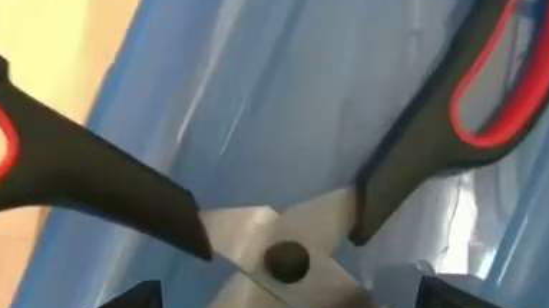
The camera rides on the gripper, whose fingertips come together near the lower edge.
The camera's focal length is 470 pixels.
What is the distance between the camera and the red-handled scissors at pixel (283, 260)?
About 10.5cm.
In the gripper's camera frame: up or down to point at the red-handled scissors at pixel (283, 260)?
Up.
